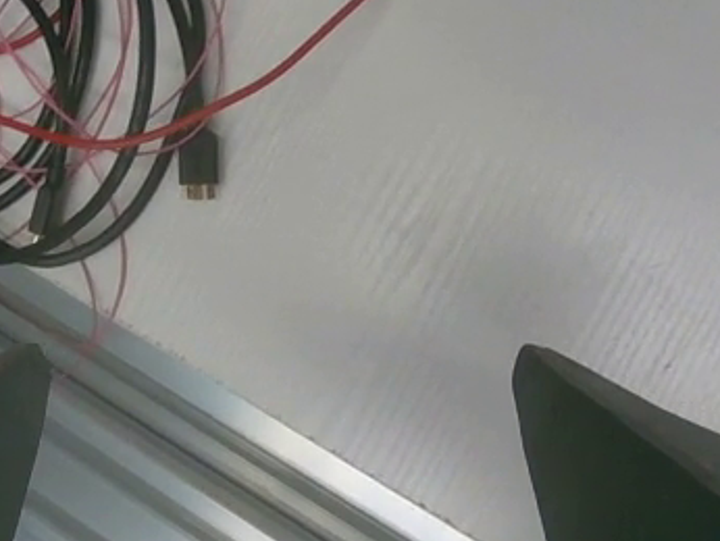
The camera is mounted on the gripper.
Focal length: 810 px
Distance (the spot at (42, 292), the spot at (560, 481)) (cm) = 25.4
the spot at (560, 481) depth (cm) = 12.8
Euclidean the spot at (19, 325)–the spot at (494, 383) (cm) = 19.2
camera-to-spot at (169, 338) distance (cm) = 31.4
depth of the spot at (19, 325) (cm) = 32.5
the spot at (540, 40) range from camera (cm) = 29.0
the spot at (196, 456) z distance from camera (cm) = 31.2
